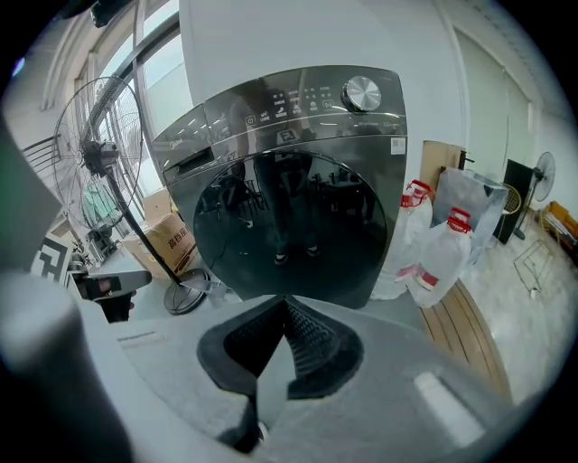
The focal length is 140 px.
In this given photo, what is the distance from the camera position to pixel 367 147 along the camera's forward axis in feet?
0.678

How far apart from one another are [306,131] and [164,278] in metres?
1.481

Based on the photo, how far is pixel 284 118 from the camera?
0.626 ft

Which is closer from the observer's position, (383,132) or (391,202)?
(383,132)

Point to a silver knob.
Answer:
(361, 93)

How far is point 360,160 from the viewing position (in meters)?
0.221

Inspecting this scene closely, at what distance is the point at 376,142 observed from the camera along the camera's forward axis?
19.9cm

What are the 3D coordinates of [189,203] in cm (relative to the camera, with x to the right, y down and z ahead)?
(-25.4, -6.8, 31.0)

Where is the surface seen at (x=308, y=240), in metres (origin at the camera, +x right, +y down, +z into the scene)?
(0.049, 0.025, 0.304)

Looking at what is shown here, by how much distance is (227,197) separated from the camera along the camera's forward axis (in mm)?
262

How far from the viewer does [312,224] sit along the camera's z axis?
0.924 ft

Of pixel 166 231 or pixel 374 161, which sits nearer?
pixel 374 161

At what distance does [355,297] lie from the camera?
50.5 centimetres

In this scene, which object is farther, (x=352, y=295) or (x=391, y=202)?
(x=352, y=295)

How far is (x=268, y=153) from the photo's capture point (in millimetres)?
225

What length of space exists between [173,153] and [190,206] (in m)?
0.140

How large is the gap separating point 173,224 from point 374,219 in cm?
137.4

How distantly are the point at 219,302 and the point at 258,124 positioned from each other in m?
0.947
